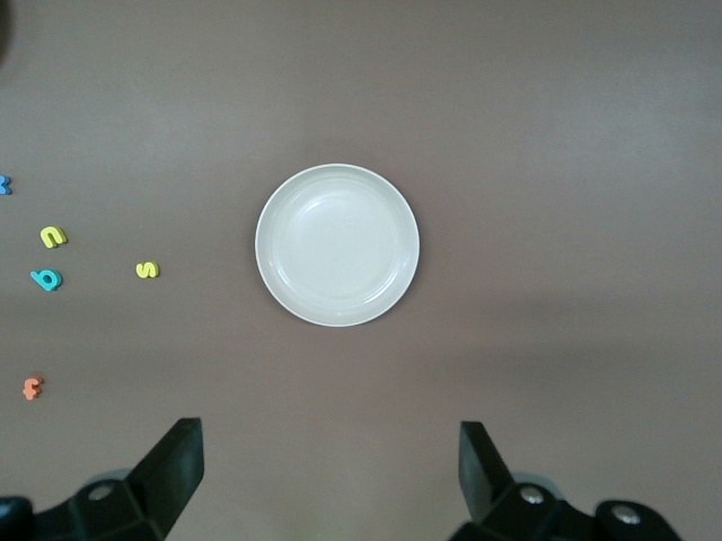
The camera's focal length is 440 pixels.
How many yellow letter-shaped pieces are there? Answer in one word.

Two

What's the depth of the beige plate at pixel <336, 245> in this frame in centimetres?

54 cm.

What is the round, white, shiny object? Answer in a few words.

A plate.

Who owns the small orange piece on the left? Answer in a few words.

Can't tell from the photo.

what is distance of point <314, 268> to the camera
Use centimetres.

55 cm.

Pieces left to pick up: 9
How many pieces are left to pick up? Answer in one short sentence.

There are 9 pieces left to pick up.

